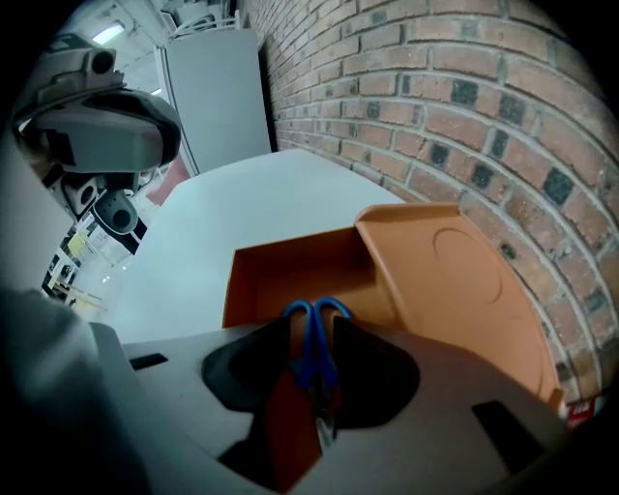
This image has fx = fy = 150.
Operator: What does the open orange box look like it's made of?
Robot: Probably plastic.
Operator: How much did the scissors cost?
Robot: Can't tell from the photo.
Operator: Checking: how far is point <288, 265> from my camera right now?
Robot: about 0.157 meters
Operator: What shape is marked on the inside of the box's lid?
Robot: A round, circular outline.
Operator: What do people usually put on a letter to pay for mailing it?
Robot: A postage stamp.
Operator: Is the camera closer to the container located at <289, 272> than to point <200, 211>?
Robot: yes
Operator: Depth reading at point <317, 265>?
Robot: about 0.166 meters
